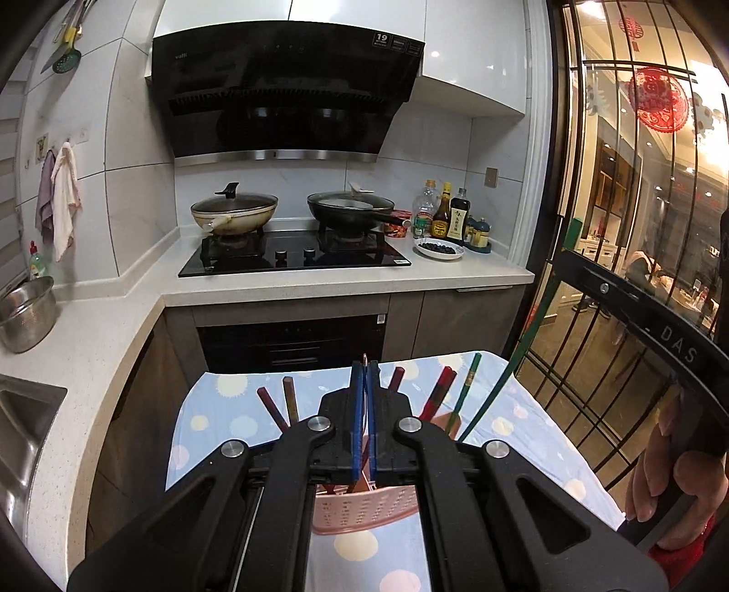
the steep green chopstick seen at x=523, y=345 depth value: 7.3 inches.
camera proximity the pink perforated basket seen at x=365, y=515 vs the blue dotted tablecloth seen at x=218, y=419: The pink perforated basket.
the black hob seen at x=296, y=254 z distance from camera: 36.8 inches.
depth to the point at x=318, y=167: 45.3 inches.
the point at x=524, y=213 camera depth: 39.9 inches.
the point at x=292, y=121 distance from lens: 36.1 inches.
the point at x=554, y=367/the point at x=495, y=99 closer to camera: The point at x=495, y=99.
